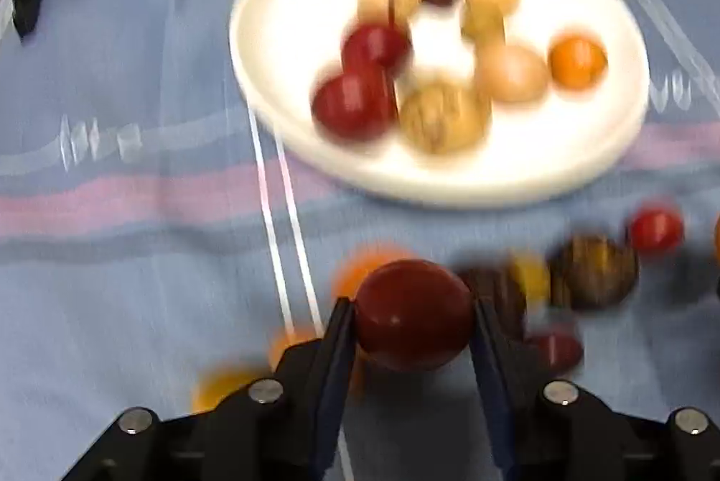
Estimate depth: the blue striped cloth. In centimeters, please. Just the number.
18.3
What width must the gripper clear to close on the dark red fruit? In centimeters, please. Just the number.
3.1
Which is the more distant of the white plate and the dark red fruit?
white plate
